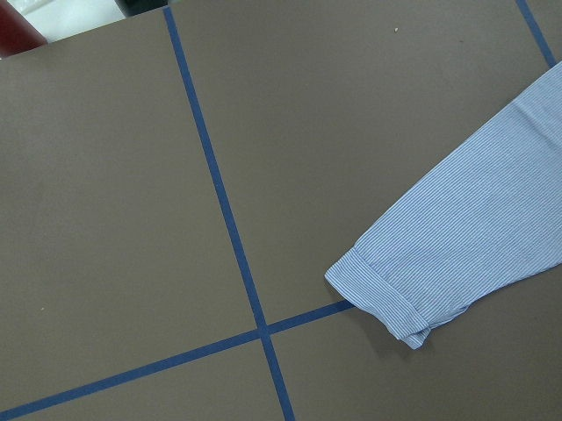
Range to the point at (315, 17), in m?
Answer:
0.484 metres
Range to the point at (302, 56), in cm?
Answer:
47.6 centimetres
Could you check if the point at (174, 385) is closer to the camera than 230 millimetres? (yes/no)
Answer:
no
